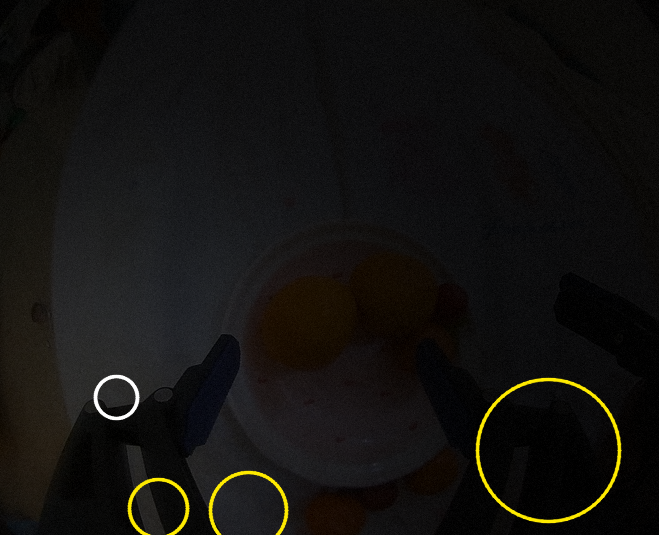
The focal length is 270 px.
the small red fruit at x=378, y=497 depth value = 6 in
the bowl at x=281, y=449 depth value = 6 in
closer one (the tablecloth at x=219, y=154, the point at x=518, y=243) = the tablecloth at x=219, y=154
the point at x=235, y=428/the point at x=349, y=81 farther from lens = the point at x=349, y=81
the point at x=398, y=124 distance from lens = 11 in
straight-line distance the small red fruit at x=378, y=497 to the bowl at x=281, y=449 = 3 in
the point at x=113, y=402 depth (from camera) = 5 in
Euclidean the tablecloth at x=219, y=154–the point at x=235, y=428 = 9 in
